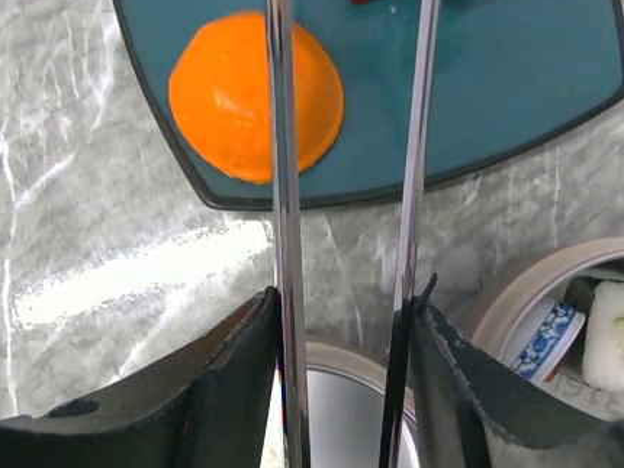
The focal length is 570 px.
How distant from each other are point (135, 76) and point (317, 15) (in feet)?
0.23

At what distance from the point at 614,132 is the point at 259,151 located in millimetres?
148

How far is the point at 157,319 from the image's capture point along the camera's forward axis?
227 millimetres

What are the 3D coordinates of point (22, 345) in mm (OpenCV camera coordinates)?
(-110, 43, 227)

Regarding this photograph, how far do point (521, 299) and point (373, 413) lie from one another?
0.251ft

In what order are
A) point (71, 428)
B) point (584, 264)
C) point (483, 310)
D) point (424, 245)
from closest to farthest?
point (71, 428)
point (584, 264)
point (483, 310)
point (424, 245)

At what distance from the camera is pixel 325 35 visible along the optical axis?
22.1 cm

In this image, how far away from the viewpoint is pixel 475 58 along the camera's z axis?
217mm

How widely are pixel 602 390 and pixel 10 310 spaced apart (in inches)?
8.81

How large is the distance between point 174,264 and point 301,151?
0.227 ft

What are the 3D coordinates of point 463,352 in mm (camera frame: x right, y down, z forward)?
(27, 21, 100)

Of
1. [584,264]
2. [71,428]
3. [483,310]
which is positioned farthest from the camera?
[483,310]

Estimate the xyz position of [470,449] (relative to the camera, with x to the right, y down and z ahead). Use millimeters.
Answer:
(18, 24, 61)

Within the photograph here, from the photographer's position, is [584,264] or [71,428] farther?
[584,264]

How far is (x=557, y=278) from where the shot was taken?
0.553 feet

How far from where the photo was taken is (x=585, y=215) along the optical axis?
0.23 m

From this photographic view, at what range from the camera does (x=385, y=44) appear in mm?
220

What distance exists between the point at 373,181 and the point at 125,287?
10.5 centimetres

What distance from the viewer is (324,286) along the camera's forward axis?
226mm

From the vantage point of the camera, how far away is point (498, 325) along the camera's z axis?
6.89 inches

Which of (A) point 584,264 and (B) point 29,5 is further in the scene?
(B) point 29,5

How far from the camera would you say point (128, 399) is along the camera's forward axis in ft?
0.27
